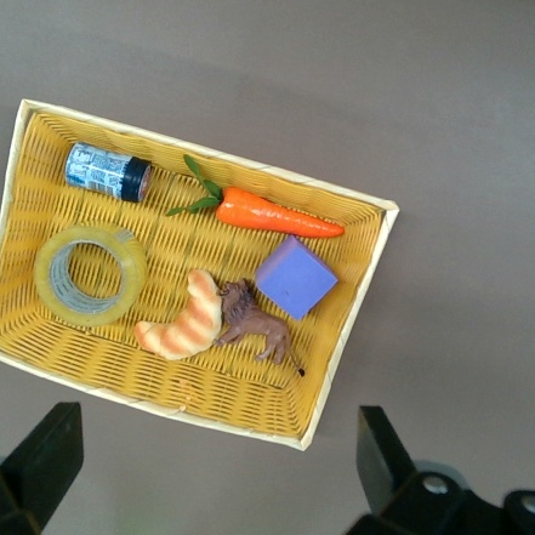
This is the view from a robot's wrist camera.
- With the tape in the right hand and the yellow basket at (223, 390) in the left, each pinched across its width, which hand has the larger gap between its fingers, left arm or right arm?
= left arm
- Should a claim that the tape takes up less space than the yellow basket at (223, 390) be corrected?
= no
- If I flick the tape sideways toward whichever left-or-right border of the image is farthest, does it go right or left?
= right
